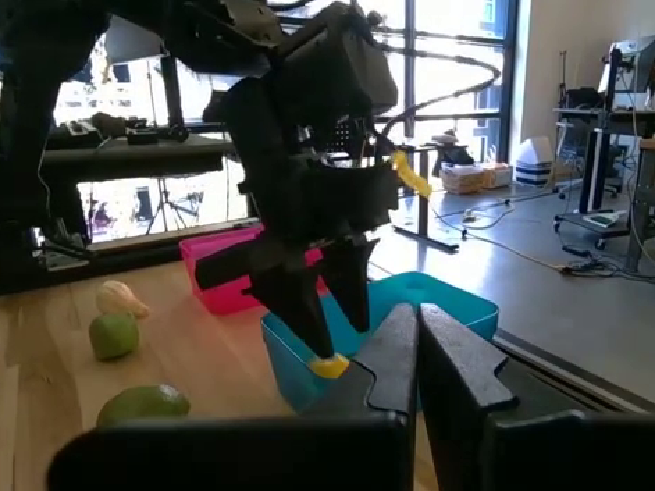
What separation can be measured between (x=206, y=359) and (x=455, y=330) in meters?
0.418

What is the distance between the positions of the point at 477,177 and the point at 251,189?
5.103 metres

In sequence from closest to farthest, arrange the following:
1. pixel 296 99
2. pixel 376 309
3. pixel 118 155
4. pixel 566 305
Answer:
1. pixel 296 99
2. pixel 376 309
3. pixel 118 155
4. pixel 566 305

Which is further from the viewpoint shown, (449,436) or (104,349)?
(104,349)

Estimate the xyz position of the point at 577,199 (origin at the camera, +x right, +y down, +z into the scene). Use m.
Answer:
(2.581, -0.475, 4.368)

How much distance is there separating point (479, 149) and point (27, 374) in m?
5.110

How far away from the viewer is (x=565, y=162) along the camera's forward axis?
186.82 inches

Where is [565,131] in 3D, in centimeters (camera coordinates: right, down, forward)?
(257.3, -123.7, 459.6)

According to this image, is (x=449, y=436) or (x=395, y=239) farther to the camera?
(x=395, y=239)

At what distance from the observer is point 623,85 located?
10.048 ft

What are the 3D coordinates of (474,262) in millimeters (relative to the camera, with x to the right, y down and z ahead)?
(1078, 121, 3183)

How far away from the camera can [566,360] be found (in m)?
1.923

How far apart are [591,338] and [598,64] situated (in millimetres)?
3828

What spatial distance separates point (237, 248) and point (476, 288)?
266.6cm

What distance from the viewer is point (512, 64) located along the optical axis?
15.118ft

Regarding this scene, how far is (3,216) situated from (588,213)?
3.999m

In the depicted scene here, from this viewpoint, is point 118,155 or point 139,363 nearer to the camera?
point 139,363

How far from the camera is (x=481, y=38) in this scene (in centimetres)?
454.3

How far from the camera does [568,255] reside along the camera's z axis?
3133 mm

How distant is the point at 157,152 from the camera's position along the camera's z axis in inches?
41.91

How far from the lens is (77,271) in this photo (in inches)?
27.36

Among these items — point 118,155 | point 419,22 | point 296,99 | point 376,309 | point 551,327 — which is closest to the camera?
point 296,99

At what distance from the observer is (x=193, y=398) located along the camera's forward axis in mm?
405
